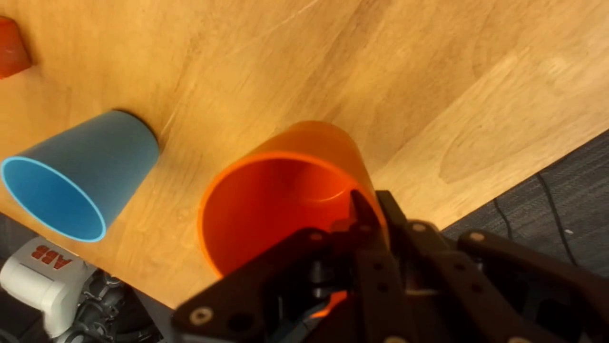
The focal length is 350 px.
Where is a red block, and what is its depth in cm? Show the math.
Pixel: (15, 62)
Endpoints: (15, 23), (15, 73)
Apparent size = 73 - 23 = 50 px
Actual size ≈ 3.7 cm
Distance from the camera = focal length × actual size / apparent size = 350 × 3.7 / 50 = 25.9 cm
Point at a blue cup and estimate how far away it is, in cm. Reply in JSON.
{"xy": [73, 179], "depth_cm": 21.6}
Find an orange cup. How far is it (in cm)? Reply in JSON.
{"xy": [279, 193], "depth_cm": 22.3}
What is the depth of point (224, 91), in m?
0.242
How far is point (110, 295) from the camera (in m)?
1.681
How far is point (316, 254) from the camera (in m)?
0.114
